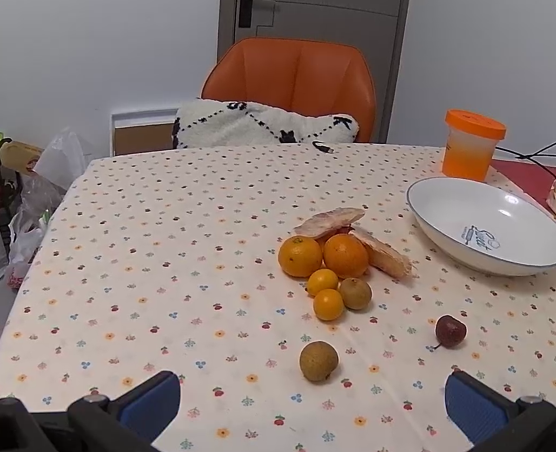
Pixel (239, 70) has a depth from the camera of 1.05 metres.
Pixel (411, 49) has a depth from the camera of 1.71 metres.
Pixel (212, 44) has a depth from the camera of 1.64 metres.
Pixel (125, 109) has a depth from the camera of 1.68 metres.
